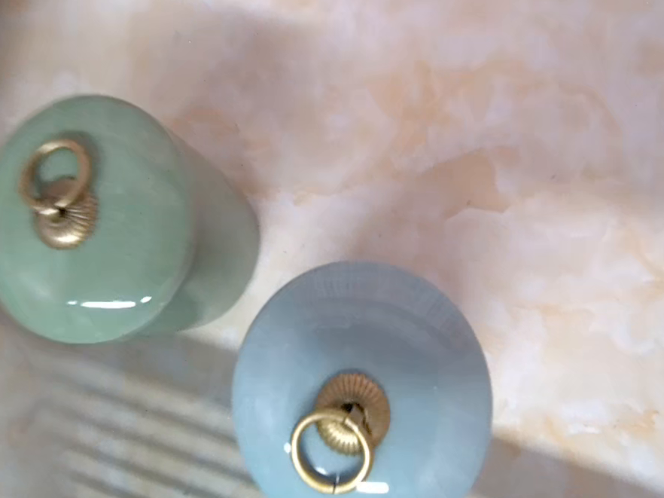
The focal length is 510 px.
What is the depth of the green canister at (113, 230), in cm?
16.6
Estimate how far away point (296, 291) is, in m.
0.16
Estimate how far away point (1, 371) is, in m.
0.26
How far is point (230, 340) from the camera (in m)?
0.25
